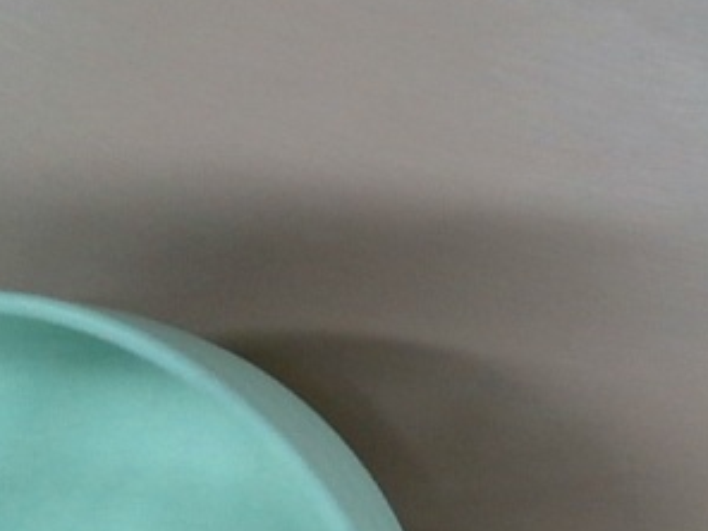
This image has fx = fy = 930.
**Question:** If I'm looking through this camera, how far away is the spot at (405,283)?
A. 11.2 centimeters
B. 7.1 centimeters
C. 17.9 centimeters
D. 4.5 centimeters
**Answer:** C. 17.9 centimeters

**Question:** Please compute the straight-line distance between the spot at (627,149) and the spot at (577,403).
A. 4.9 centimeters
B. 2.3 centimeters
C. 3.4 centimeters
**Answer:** A. 4.9 centimeters

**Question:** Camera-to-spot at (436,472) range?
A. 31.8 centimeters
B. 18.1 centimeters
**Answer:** B. 18.1 centimeters

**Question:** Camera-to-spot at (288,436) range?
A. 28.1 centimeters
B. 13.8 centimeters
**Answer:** B. 13.8 centimeters

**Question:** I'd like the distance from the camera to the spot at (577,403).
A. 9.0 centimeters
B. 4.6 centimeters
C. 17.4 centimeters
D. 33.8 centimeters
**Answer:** C. 17.4 centimeters

